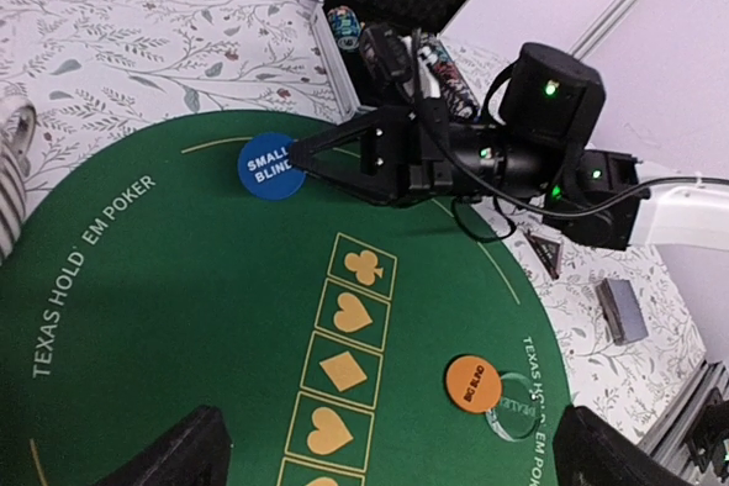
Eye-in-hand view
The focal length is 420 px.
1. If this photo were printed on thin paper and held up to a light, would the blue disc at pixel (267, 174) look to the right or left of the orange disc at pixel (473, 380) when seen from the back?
Right
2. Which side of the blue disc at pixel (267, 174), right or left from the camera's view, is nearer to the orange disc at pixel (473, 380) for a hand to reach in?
Right
